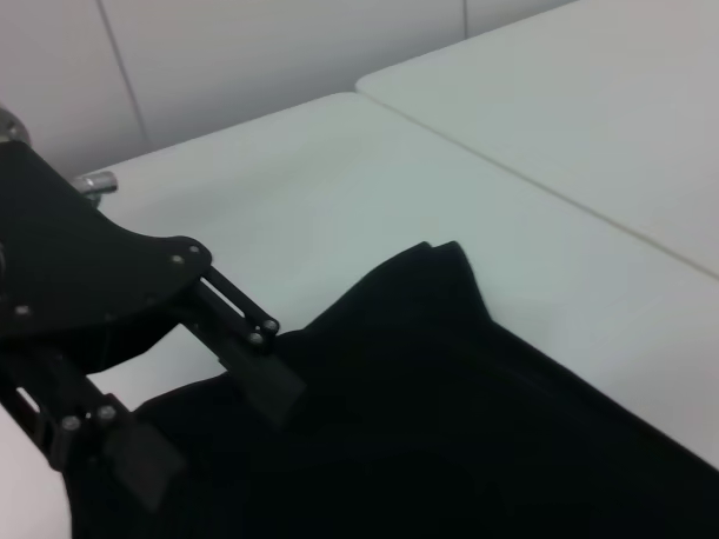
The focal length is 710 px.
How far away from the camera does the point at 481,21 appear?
88.5 cm

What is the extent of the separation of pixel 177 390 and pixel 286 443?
8.1cm

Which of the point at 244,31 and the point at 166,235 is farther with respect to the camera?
the point at 244,31

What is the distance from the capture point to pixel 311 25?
78.8 cm

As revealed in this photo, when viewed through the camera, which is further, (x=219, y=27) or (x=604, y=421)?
(x=219, y=27)

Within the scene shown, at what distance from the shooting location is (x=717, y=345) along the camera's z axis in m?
0.380

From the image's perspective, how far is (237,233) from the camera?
56.1 cm

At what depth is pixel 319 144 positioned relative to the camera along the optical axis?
2.223ft

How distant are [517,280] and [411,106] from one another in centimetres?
31.8

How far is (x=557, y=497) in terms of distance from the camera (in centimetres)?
31.8

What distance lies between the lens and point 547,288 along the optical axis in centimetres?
44.3

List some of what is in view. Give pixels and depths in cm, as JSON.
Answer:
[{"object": "cloth", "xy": [458, 416], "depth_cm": 36.3}]

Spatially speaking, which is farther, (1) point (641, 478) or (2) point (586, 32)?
(2) point (586, 32)

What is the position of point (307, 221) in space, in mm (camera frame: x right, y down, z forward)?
(-41, -37, 560)

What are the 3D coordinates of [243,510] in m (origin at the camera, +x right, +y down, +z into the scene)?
(-0.055, 0.113, 0.337)

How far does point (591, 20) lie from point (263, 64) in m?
0.385

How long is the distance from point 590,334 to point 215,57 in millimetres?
524

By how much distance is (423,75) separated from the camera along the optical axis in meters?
0.780
